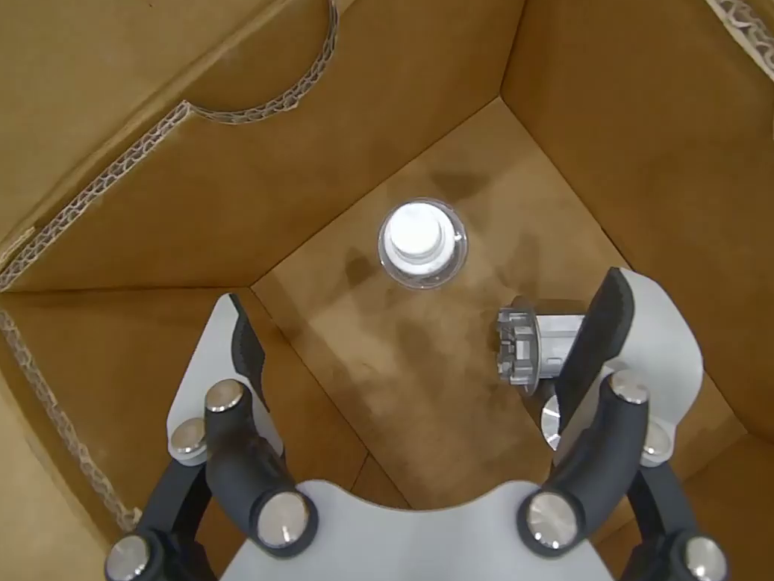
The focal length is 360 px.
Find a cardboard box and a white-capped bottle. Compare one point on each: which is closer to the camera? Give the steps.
Cardboard box: pixel (641, 124), depth ≈ 15.1 cm
White-capped bottle: pixel (422, 243), depth ≈ 24.8 cm
Depths: 15.1 < 24.8
Closer to the camera: cardboard box
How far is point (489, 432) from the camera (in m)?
0.245
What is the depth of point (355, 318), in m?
0.250
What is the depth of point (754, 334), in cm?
17.2
